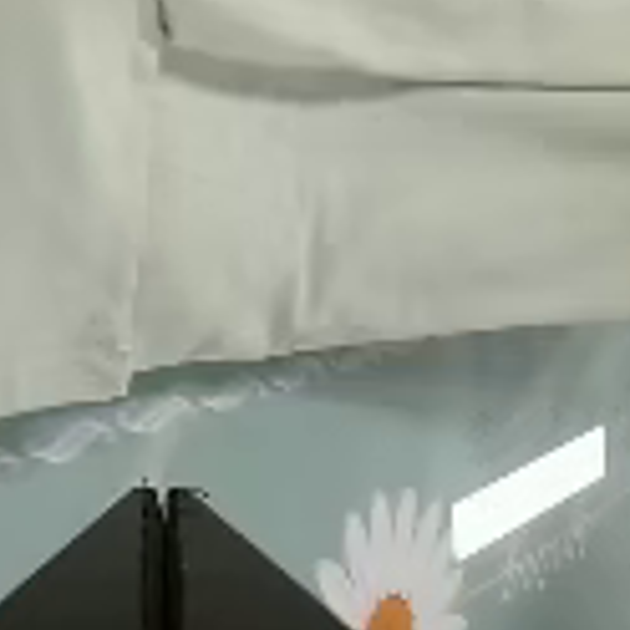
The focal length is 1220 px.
[request] camera to the surface at (x=236, y=363) distance pls
Tell me briefly.
[reply] Depth: 372 millimetres.
[request] camera to the surface at (x=236, y=114) distance pls
Tell me briefly.
[reply] Depth: 367 millimetres.
[request] camera to the surface at (x=195, y=7) distance pls
Tell me briefly.
[reply] Depth: 351 millimetres.
[request] camera to the surface at (x=93, y=7) distance pls
Tell me briefly.
[reply] Depth: 318 millimetres.
